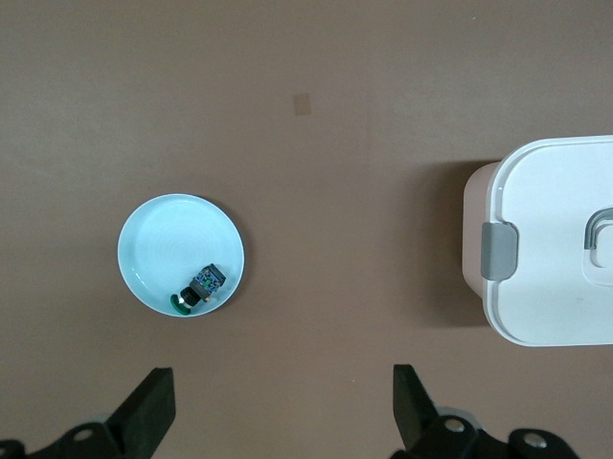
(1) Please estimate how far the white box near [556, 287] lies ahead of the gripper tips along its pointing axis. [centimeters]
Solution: About 23.7 centimeters
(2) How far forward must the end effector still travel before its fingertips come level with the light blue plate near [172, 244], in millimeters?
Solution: About 392 millimeters
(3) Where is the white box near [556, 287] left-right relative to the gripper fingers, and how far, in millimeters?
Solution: Right by 279 millimeters
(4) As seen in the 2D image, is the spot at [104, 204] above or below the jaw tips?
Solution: Above
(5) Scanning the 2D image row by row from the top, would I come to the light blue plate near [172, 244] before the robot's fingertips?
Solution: Yes
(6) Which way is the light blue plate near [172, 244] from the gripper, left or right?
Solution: Left
